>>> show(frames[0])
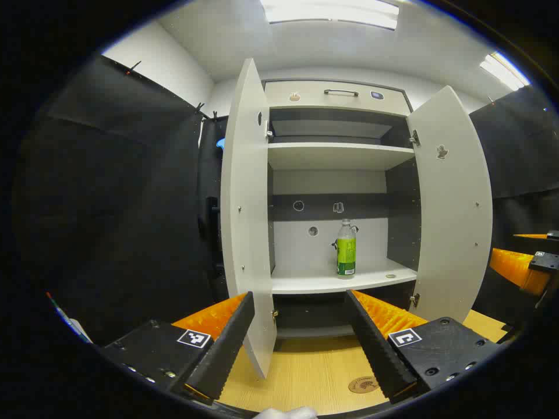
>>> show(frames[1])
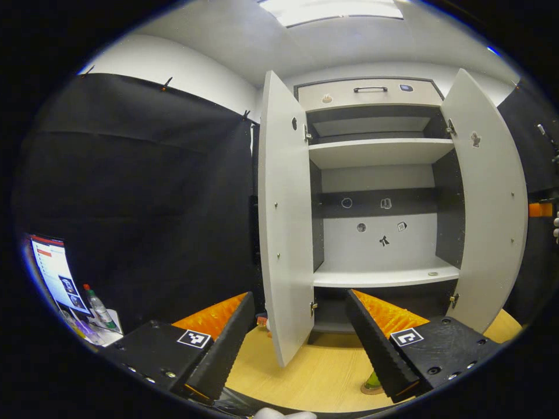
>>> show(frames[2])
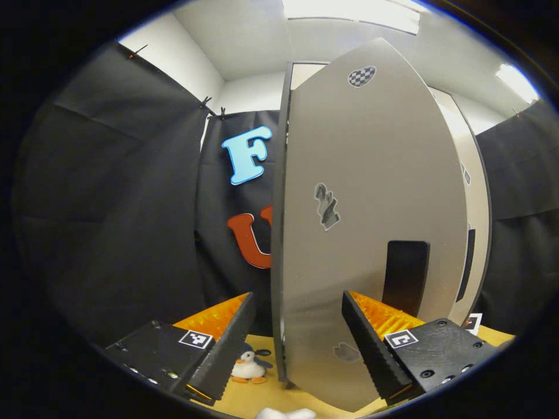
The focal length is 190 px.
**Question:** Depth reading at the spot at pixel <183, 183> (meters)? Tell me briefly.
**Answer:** Approximately 0.800m.

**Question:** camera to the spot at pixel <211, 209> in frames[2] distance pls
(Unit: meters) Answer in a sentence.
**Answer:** The spot at pixel <211, 209> in frames[2] sits about 0.930m away.

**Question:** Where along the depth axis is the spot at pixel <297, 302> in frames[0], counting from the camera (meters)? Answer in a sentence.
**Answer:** The camera is 0.709m from the spot at pixel <297, 302> in frames[0].

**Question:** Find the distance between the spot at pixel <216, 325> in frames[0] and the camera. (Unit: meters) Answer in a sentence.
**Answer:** I'd say 0.094m.

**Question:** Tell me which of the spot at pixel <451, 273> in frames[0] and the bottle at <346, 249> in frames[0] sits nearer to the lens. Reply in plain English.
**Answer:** The spot at pixel <451, 273> in frames[0], by the look of it.

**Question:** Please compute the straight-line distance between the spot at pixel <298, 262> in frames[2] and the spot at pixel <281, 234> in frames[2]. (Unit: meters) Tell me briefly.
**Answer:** roughly 0.060m

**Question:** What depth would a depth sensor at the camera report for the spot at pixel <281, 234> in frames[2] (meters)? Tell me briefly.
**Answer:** 0.305m, roughly.

